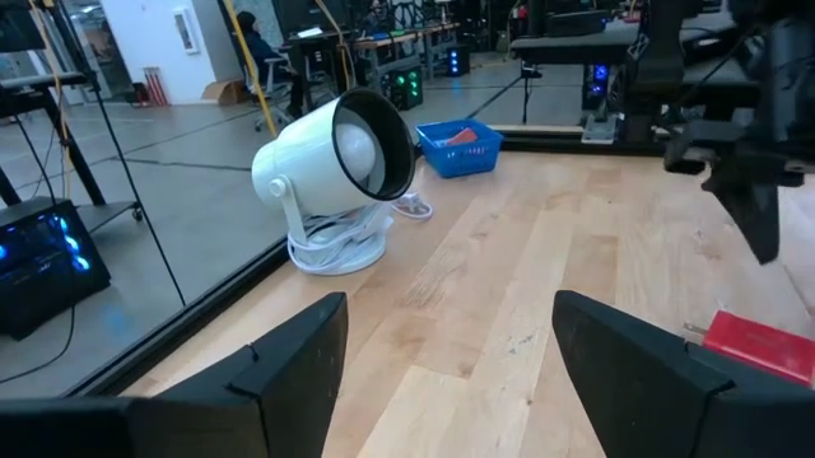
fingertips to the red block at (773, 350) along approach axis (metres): 0.127
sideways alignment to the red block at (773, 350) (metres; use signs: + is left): -0.225
